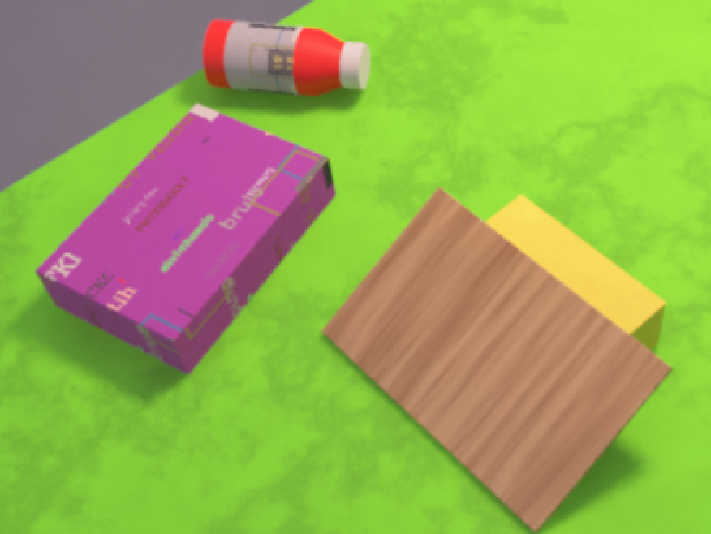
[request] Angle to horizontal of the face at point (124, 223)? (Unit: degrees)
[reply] 0 degrees
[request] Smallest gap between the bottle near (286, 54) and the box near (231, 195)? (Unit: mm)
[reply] 38 mm
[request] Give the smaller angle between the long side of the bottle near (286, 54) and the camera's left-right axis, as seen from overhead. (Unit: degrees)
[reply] 14 degrees
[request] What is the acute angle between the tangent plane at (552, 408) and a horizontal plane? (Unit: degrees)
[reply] 26 degrees
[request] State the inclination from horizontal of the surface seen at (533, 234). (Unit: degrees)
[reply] 0 degrees
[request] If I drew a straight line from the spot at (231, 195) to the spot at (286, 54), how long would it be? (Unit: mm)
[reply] 120 mm
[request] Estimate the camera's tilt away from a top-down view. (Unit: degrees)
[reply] 38 degrees
